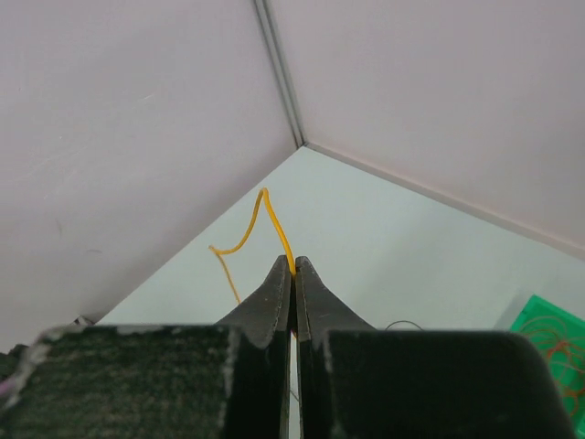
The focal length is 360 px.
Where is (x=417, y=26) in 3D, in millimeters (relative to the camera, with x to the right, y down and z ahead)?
(200, -323, 587)

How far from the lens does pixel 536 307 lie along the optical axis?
516 millimetres

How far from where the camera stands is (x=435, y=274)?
26.71 inches

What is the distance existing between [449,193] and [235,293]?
1.692ft

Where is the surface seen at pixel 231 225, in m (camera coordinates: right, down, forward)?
(-0.164, 0.009, 0.903)

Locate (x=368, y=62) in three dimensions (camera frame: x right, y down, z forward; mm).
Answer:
(144, -317, 708)

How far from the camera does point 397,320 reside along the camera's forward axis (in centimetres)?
63.8

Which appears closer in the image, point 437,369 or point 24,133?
point 437,369

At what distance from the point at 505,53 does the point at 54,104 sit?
0.744 metres

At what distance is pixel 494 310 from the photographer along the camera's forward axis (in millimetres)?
608

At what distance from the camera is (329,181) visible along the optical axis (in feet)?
3.021

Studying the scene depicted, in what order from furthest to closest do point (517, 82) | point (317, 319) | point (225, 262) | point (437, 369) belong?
point (225, 262) > point (517, 82) > point (317, 319) > point (437, 369)

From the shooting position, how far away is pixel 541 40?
1.565 feet

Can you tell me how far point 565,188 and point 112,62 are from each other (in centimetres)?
83.2

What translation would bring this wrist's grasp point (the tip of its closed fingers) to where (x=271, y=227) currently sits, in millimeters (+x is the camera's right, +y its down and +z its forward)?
(-58, -4, 715)

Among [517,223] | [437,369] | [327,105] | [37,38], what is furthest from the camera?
[327,105]

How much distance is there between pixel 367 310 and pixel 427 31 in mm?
490

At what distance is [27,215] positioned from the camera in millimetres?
668

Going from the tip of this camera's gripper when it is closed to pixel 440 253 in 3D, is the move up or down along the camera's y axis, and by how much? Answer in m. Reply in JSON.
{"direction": "down", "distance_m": 0.046}

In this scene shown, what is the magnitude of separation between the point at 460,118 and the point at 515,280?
1.009 ft

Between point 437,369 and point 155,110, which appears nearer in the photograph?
point 437,369

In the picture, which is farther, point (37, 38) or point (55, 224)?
point (55, 224)

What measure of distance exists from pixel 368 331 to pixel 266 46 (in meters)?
0.941

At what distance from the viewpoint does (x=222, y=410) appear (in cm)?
3.1

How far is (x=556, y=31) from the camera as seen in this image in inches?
18.12

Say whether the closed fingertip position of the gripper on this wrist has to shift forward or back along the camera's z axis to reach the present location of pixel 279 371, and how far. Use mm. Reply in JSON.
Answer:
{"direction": "back", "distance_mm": 99}

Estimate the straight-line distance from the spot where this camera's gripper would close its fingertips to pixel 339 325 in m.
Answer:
0.073
